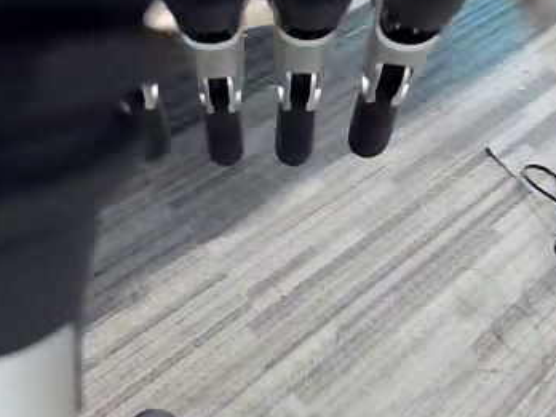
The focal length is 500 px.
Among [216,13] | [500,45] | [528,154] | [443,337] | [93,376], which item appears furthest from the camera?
[500,45]

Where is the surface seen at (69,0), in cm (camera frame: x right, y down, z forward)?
(-2.3, -2.3, 6.0)

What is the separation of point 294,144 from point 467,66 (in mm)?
837

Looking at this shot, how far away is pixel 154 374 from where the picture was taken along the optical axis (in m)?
0.571

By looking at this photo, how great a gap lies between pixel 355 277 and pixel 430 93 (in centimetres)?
38.8

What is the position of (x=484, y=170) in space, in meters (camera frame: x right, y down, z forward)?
(0.332, -0.060, 0.806)

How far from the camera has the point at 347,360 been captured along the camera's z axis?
2.001 feet

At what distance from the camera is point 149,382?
22.30 inches

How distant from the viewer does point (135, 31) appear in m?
0.069

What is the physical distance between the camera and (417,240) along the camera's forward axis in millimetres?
719

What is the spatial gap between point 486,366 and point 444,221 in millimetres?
219

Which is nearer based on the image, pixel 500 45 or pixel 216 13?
pixel 216 13

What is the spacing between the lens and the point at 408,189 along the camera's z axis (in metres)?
0.767

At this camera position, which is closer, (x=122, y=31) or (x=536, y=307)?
(x=122, y=31)

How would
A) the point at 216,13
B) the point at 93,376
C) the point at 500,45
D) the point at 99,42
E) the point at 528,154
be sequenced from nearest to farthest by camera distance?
the point at 99,42
the point at 216,13
the point at 93,376
the point at 528,154
the point at 500,45

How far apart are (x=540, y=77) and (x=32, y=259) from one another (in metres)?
1.029

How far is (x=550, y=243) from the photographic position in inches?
29.47

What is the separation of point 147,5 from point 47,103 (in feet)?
0.059

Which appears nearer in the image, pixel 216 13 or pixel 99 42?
pixel 99 42

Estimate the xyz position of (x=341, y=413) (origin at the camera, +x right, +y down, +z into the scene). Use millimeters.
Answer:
(76, 245, 576)

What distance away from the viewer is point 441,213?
751mm

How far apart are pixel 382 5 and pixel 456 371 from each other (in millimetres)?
597

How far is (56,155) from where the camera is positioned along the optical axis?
68 millimetres
